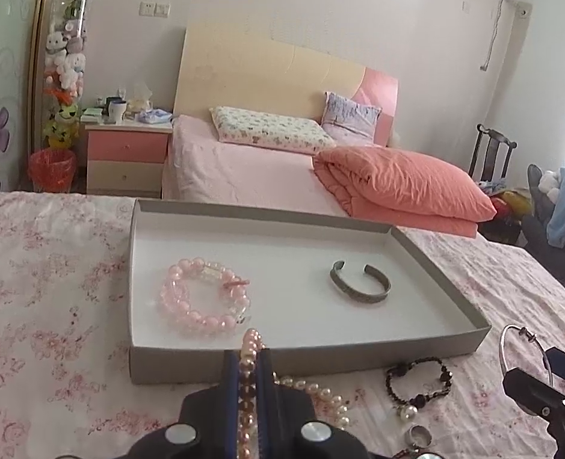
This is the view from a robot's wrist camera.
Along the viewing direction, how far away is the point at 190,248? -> Around 360 millimetres
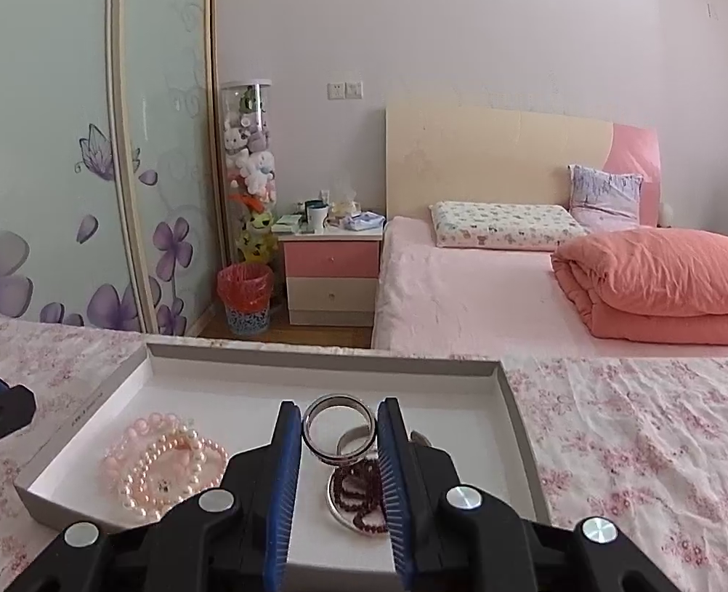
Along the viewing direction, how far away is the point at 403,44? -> Around 1952 millimetres
